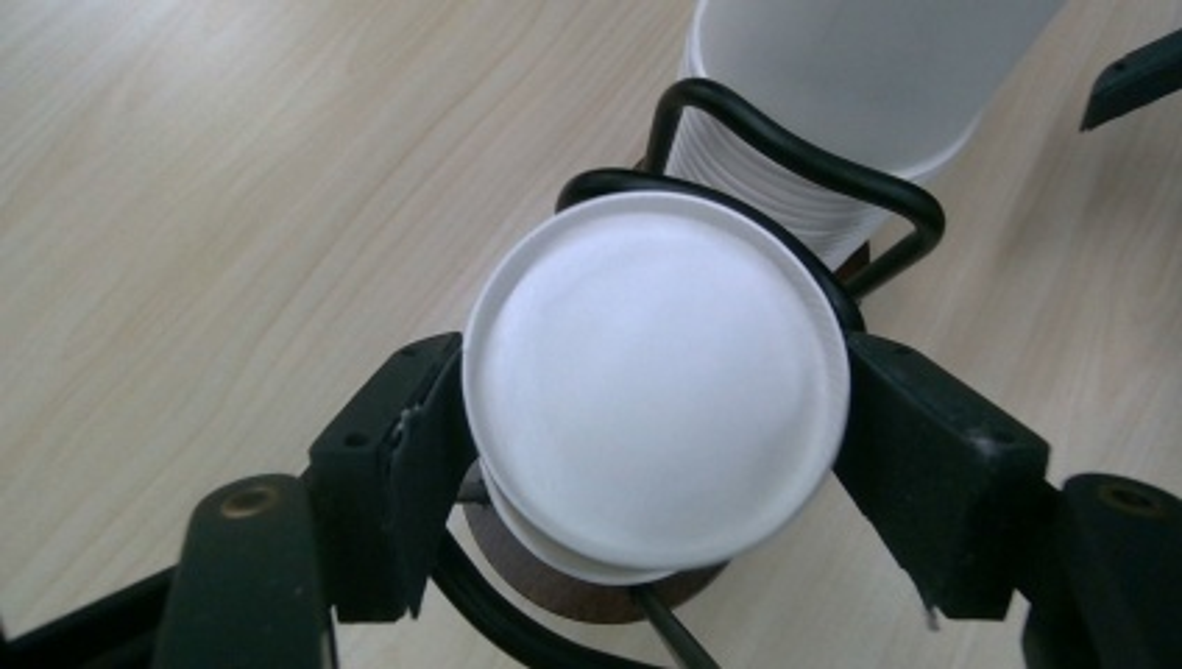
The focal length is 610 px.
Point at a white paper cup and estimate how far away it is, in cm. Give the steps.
Pixel: (659, 372)
Endpoints: (471, 427), (839, 335)
Size in pixels = sqrt((839 - 471)^2 + (427 - 335)^2) = 379 px
True size ≈ 5.2 cm
Distance from the camera = focal length * true size / size in pixels = 610 * 5.2 / 379 = 8.4 cm
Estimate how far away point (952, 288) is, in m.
0.252
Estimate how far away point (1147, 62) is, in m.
0.194
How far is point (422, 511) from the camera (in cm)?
7.7
